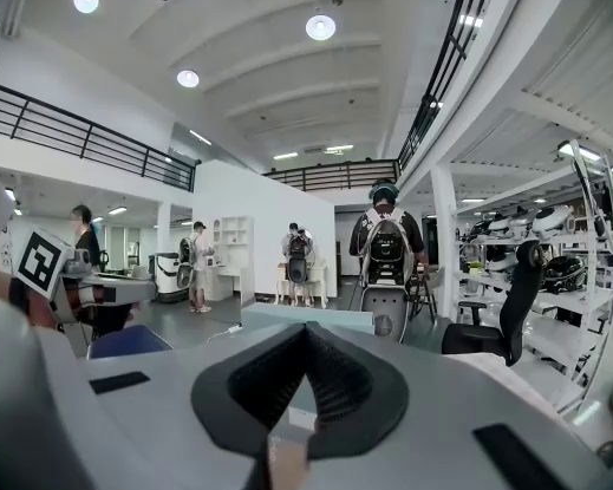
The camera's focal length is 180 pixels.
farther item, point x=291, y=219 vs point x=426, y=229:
Point x=426, y=229.
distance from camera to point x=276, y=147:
19.0ft.
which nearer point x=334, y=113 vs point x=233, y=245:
Point x=233, y=245.
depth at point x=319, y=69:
9.8ft.
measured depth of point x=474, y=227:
4.9ft.
